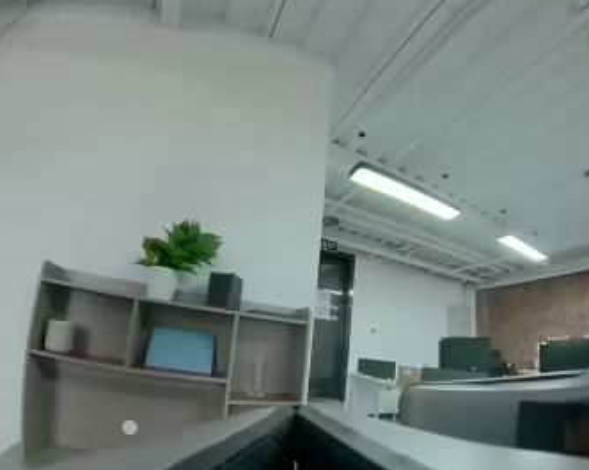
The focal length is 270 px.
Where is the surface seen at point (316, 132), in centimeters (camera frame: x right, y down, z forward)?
(11.3, -53.5, 136.8)

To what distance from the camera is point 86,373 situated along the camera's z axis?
0.67 m

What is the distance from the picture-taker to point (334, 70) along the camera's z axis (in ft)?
5.35

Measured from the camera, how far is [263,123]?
49.35 inches

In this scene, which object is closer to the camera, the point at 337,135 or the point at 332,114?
the point at 332,114

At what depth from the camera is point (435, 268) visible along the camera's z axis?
4.63 m

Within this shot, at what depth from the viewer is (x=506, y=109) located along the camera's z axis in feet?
5.49

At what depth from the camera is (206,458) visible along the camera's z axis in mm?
57

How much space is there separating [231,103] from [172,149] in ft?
1.26

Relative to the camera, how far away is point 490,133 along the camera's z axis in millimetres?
1941

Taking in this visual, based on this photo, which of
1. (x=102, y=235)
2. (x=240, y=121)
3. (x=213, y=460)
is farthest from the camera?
(x=240, y=121)

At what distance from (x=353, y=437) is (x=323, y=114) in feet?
5.11

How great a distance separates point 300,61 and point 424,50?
2.562ft

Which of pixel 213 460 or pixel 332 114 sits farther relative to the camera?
pixel 332 114

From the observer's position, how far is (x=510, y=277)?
4.47 meters

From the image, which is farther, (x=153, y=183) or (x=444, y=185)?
(x=444, y=185)

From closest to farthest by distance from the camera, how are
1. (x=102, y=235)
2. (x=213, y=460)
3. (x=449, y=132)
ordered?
(x=213, y=460) < (x=102, y=235) < (x=449, y=132)

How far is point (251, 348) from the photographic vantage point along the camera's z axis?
905 mm

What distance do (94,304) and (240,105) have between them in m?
1.06

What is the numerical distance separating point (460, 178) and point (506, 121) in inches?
34.23

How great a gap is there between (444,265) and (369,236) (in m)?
1.84

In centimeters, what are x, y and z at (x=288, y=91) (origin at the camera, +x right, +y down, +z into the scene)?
(-3.3, -78.2, 139.7)

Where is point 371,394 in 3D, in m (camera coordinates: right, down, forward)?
(1.215, 2.447, 3.590)
